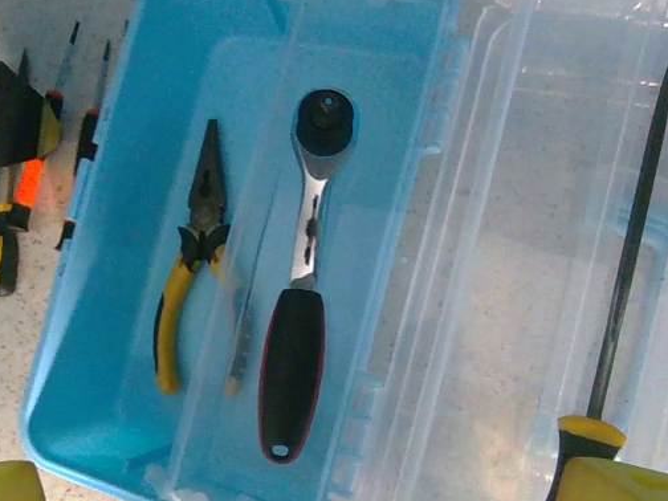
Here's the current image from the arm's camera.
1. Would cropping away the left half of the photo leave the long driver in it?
Yes.
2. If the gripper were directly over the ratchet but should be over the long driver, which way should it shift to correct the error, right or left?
Right.
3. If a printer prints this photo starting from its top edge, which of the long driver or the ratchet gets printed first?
The long driver.
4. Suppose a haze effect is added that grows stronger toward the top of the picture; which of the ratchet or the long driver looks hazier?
The long driver.
